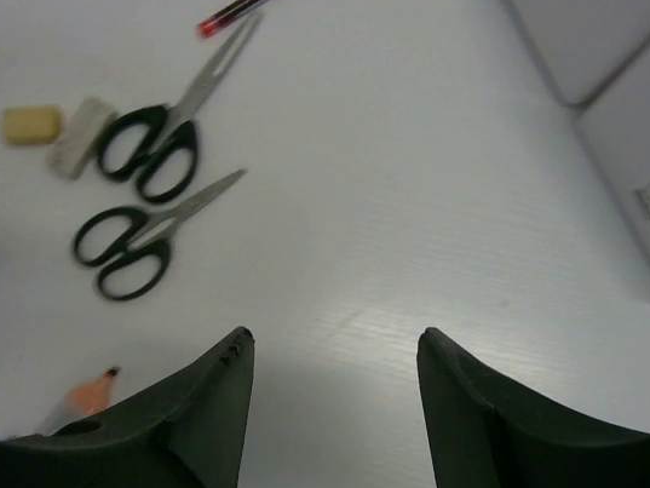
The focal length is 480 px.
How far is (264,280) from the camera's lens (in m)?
0.296

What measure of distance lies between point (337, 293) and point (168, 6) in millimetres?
234

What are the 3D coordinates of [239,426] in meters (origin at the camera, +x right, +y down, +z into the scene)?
(-0.023, 0.048, 0.124)

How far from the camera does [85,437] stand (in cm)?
6.7

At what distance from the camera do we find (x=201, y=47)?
0.335 metres

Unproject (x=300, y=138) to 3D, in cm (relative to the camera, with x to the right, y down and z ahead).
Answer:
(-1.6, -6.9, 31.9)

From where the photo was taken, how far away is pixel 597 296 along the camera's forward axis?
296 mm

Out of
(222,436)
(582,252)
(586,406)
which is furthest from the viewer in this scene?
(582,252)

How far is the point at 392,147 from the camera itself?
319 millimetres

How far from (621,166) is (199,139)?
270 mm

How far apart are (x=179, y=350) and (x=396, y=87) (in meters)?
0.223

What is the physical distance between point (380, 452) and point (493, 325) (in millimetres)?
103

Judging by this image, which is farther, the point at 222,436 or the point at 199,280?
the point at 199,280

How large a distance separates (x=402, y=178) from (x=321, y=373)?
0.135m

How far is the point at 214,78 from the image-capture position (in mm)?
327

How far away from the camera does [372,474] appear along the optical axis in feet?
0.880

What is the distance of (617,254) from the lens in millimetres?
303

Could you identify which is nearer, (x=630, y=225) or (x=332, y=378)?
(x=332, y=378)

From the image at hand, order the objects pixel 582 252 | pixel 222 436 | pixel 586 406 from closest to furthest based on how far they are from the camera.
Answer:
pixel 222 436 < pixel 586 406 < pixel 582 252

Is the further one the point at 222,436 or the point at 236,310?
the point at 236,310

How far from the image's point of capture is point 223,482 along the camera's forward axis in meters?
0.108

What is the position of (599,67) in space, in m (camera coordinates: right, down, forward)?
(0.167, -0.107, 0.286)

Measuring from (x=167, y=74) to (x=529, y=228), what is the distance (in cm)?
26.3
